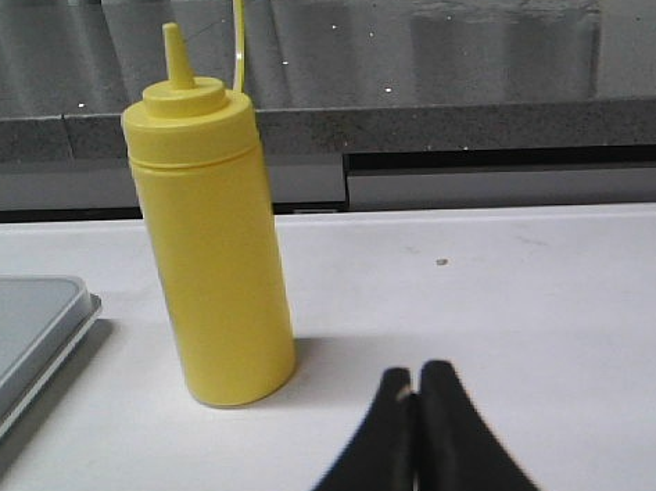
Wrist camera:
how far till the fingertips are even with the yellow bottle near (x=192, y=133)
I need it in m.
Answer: In the gripper's forward direction, the gap from the tips to the yellow bottle near (x=192, y=133) measures 0.198m.
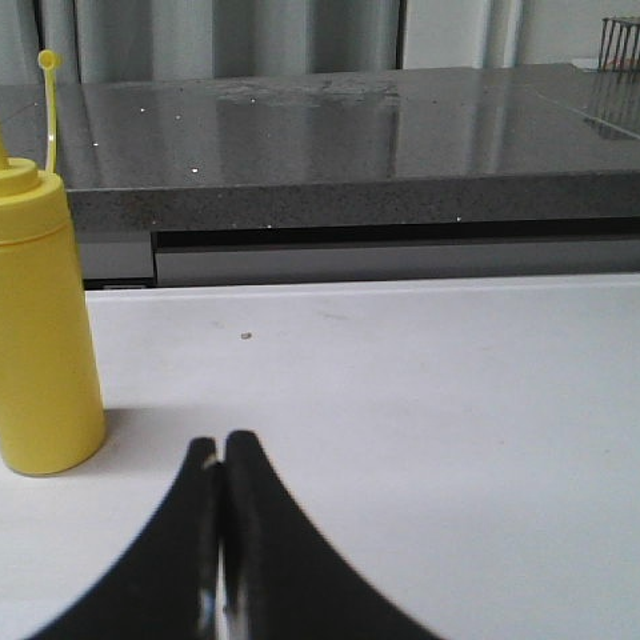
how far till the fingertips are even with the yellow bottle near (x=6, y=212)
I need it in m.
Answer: In the gripper's forward direction, the gap from the tips to the yellow bottle near (x=6, y=212) measures 0.198m.
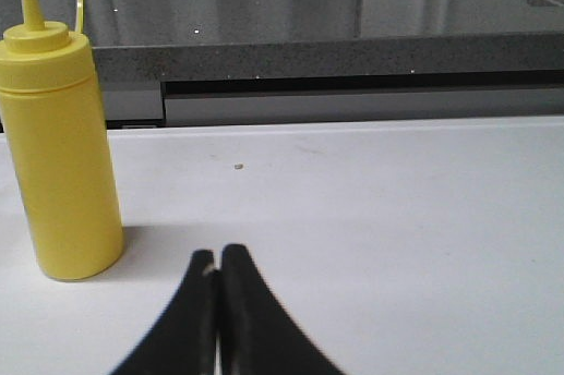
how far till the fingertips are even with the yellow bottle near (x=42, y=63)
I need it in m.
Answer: In the gripper's forward direction, the gap from the tips to the yellow bottle near (x=42, y=63) measures 0.198m.
